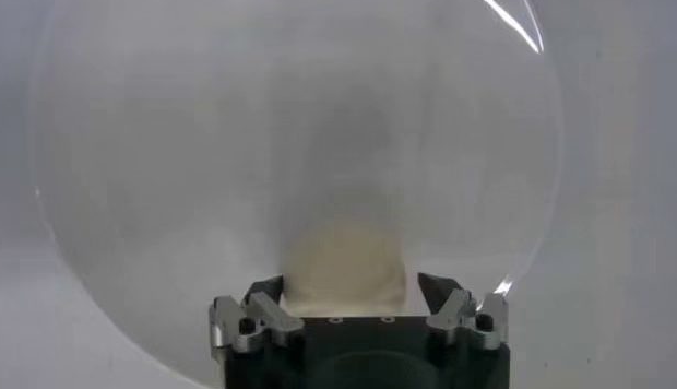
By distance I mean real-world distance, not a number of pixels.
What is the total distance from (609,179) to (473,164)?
127mm

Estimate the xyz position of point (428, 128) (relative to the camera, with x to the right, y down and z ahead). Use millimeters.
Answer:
(61, -44, 243)

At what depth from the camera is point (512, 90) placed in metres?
0.246

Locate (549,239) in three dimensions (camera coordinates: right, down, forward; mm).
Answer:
(164, 35, 278)

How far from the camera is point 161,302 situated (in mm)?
213

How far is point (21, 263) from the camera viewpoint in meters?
0.201

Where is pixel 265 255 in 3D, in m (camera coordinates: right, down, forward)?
(-0.046, 0.039, 0.229)

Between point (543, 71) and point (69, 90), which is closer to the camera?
point (69, 90)

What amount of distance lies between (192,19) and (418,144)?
6.16 inches

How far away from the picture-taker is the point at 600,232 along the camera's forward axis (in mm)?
288

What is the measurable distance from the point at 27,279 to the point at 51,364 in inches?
2.09

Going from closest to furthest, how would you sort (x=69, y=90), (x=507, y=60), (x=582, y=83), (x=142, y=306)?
(x=69, y=90)
(x=142, y=306)
(x=507, y=60)
(x=582, y=83)

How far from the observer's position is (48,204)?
18.7 centimetres

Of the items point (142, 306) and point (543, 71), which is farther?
point (543, 71)

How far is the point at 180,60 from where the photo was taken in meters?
0.205

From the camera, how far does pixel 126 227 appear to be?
203 mm

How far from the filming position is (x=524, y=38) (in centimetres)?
23.8

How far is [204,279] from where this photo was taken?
0.723ft

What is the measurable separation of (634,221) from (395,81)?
23.6cm

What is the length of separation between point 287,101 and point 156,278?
0.132 m

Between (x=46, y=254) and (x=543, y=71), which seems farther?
(x=543, y=71)

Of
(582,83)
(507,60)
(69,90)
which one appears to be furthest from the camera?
(582,83)

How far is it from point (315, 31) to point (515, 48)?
0.133m
